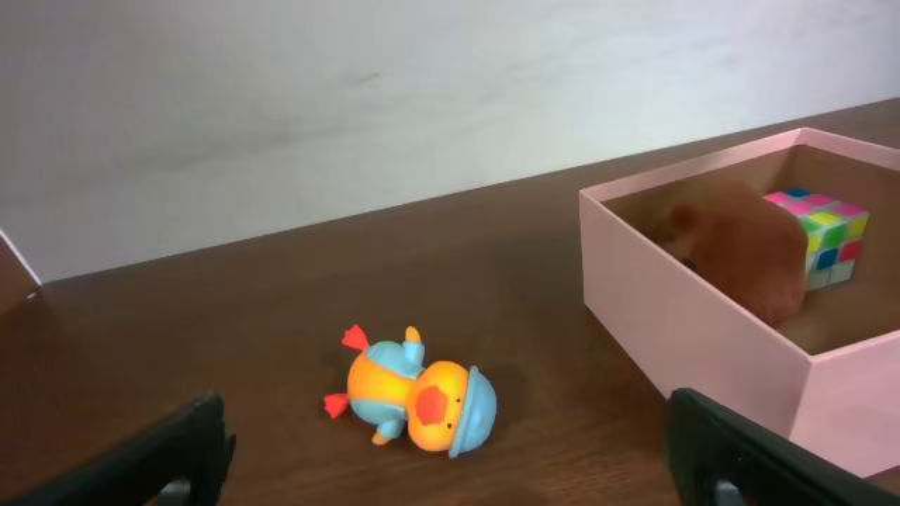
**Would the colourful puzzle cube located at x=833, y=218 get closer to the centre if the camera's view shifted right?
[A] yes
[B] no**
[A] yes

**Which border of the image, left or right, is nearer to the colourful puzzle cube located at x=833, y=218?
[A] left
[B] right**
[B] right

